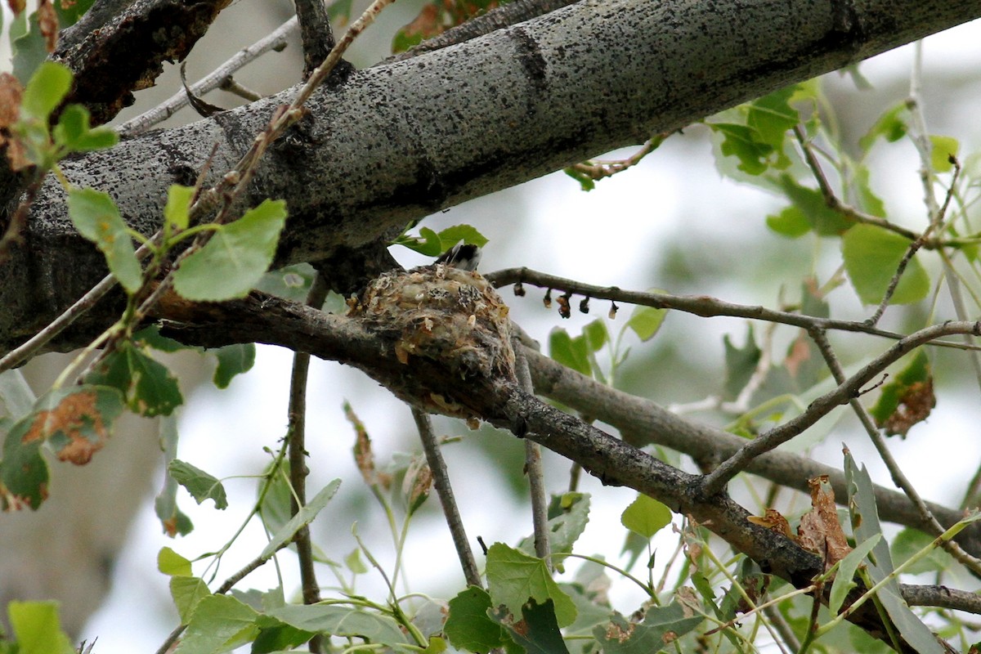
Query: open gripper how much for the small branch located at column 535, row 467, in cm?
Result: about 0.8 centimeters
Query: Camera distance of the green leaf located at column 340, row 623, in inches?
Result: about 23.9 inches
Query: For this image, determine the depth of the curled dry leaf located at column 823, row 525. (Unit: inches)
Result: about 23.5 inches
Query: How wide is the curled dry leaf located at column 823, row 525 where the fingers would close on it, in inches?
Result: about 0.7 inches
